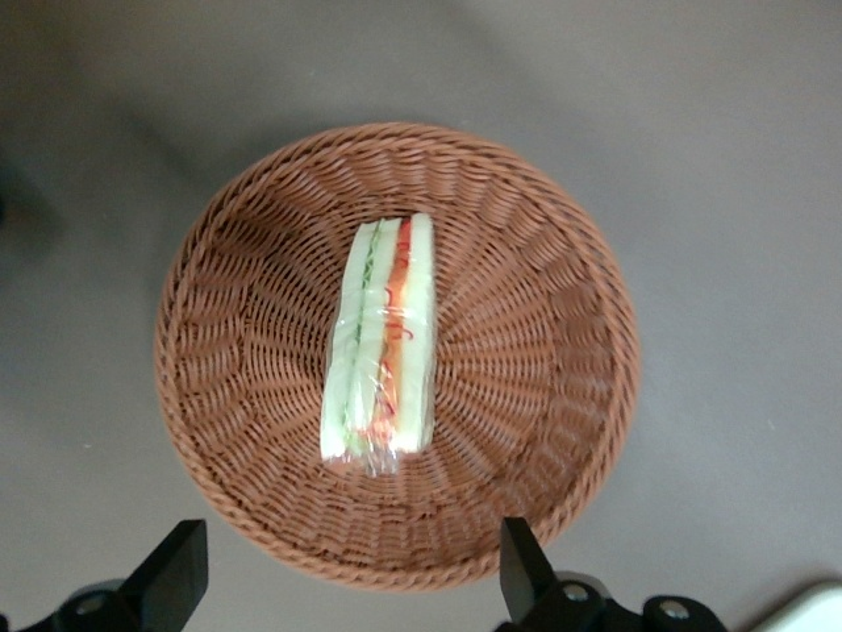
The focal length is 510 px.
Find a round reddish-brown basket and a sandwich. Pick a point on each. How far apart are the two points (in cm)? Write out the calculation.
Round reddish-brown basket: at (526, 329), depth ≈ 33.9 cm
Sandwich: at (382, 341), depth ≈ 26.3 cm
Offset in the image plane ≈ 9.0 cm
Depth offset = 33.9 - 26.3 = 7.6 cm
Straight-line distance = √(offset in the image plane² + depth offset²) = √(9.0² + 7.6²) = 11.8 cm
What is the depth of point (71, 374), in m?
0.369
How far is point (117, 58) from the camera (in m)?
0.328
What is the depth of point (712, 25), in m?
0.316
